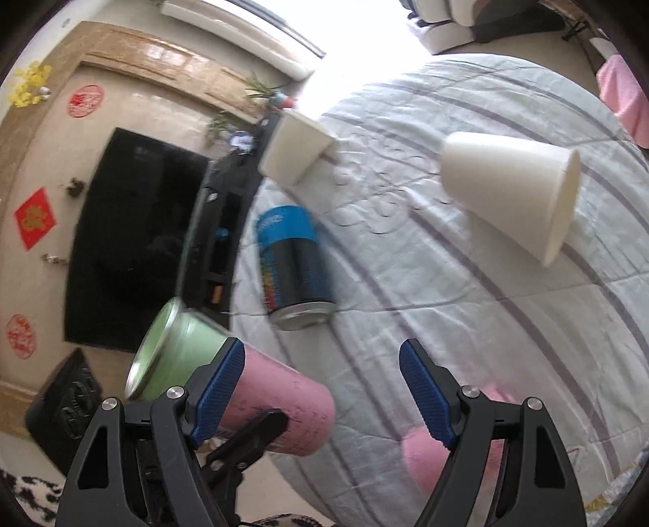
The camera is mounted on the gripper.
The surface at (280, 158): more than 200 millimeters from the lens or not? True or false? True
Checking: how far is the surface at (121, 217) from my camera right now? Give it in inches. Around 46.8 inches.
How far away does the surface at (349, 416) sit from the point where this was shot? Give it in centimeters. Looks like 20.1 centimeters.
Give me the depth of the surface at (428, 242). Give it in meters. It's 0.184 meters away.
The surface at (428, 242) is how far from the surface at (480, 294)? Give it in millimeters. Looks like 60 millimeters.
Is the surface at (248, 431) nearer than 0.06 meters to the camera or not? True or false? False
